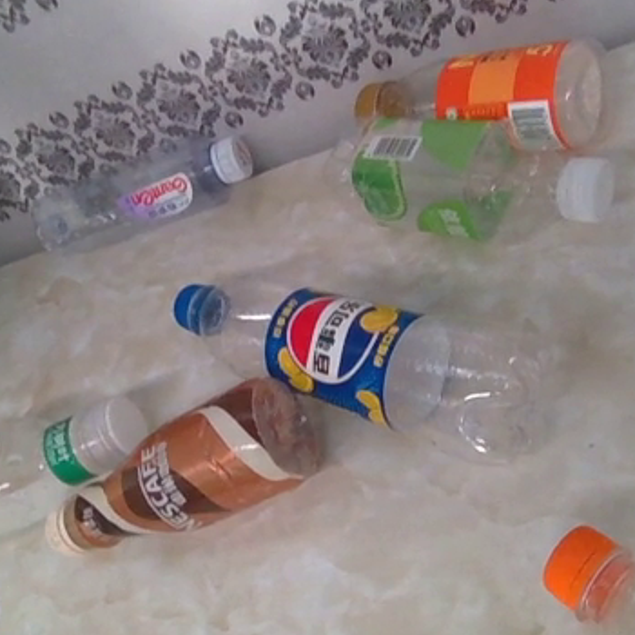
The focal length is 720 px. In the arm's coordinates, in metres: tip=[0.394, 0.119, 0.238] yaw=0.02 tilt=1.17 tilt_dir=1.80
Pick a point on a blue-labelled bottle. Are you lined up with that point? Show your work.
Blue-labelled bottle: pixel (363, 360)
Where the gripper would land if lowered vertically: below the picture
Error right in the picture ≈ -0.069 m
Error up in the picture ≈ 0.158 m
Picture right, in the arm's axes = (cos(yaw), sin(yaw)) = (cos(0.02), sin(0.02)) = (1.000, 0.020)
Picture up, in the arm's axes = (-sin(yaw), cos(yaw)) = (-0.020, 1.000)
Move = error right × picture right + error up × picture up = -0.069 × (1.000, 0.020) + 0.158 × (-0.020, 1.000) = (-0.072, 0.157) m
Target = tip + move = (0.394, 0.119) + (-0.072, 0.157) = (0.322, 0.276) m
Distance to move = √((-0.072)² + 0.157²) = 0.173 m
Lined up (within 0.02 m)? 0.173 ≥ 0.02, so no
